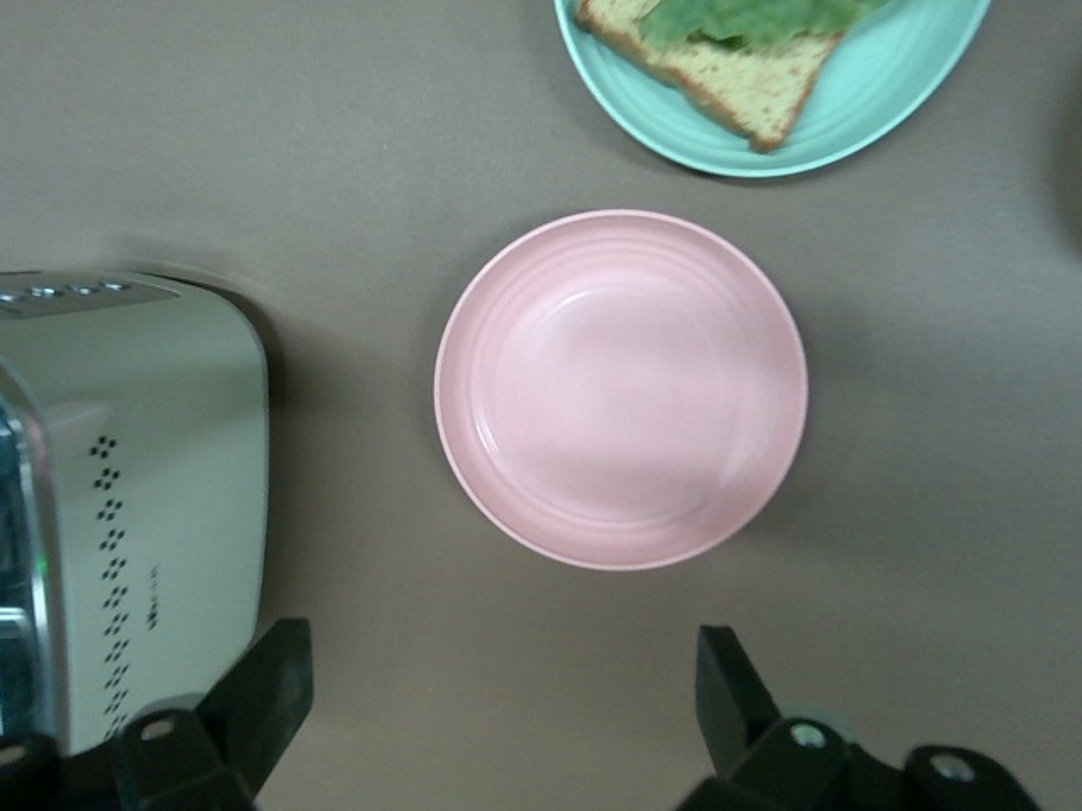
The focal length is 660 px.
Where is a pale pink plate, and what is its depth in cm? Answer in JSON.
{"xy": [622, 386], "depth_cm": 37.0}
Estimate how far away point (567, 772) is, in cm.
44.0
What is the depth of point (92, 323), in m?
0.268
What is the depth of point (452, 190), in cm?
35.2
